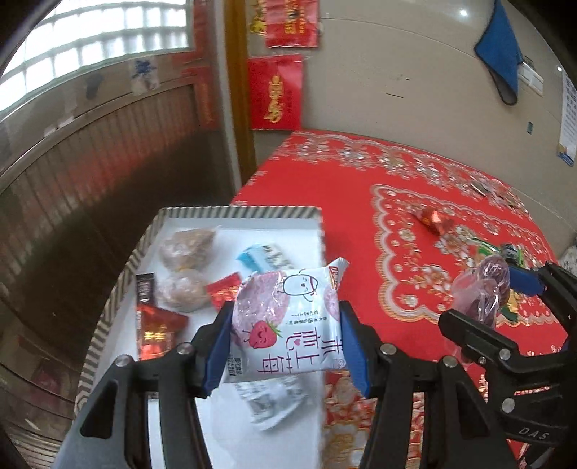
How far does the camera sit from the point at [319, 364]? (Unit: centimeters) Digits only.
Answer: 9.2
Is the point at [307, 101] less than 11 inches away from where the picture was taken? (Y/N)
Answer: N
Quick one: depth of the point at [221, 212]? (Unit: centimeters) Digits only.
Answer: 27.6
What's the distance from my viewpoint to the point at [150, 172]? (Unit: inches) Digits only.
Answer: 15.1
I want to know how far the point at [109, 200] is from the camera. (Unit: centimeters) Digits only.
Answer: 29.9
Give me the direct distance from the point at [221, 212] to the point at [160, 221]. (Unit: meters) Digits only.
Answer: 0.094
